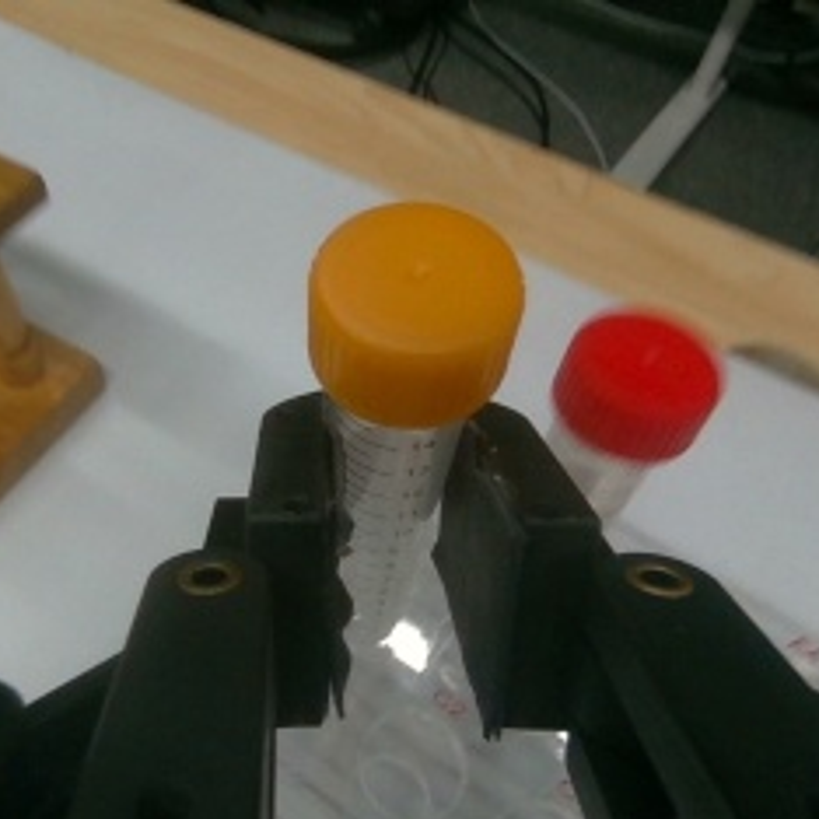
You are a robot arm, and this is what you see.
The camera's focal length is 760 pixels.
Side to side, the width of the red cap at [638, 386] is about 0.8 inches.
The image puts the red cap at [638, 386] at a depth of 4.0 inches.
